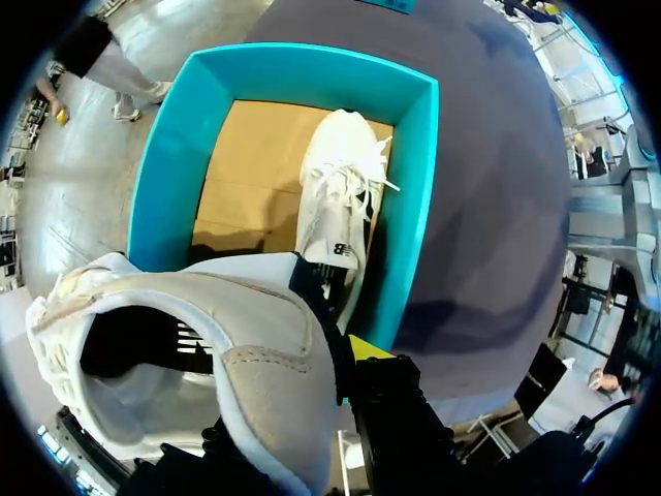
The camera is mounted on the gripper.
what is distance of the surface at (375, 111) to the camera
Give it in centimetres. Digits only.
26.4
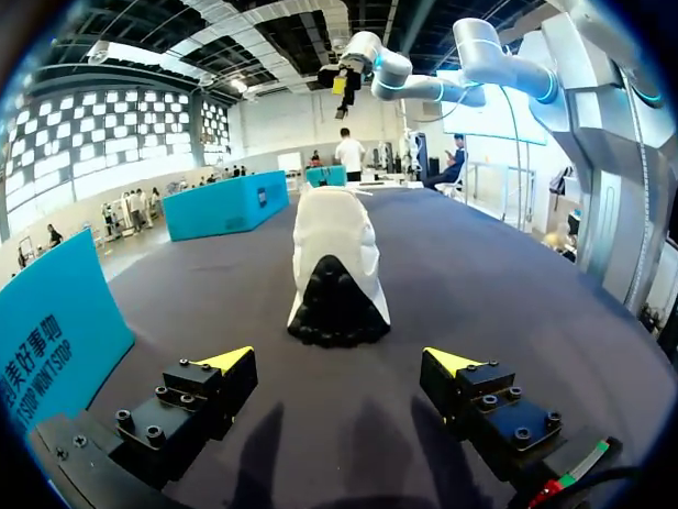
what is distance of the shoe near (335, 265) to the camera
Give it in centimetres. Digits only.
15.7
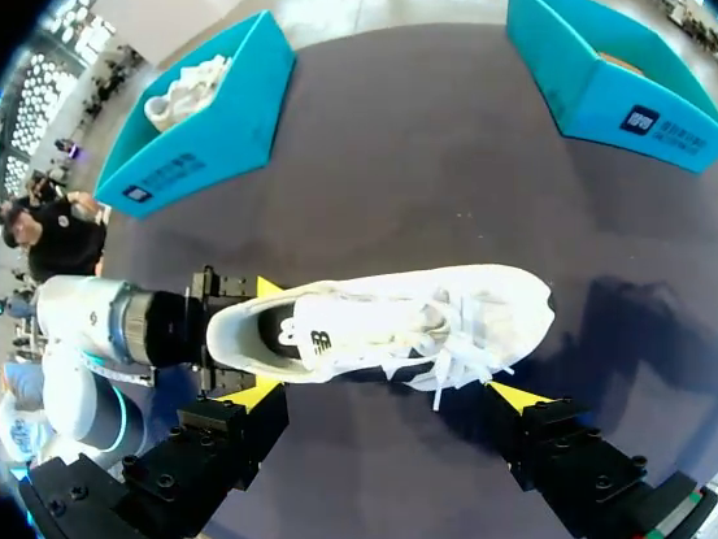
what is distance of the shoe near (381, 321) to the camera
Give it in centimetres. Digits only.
17.3
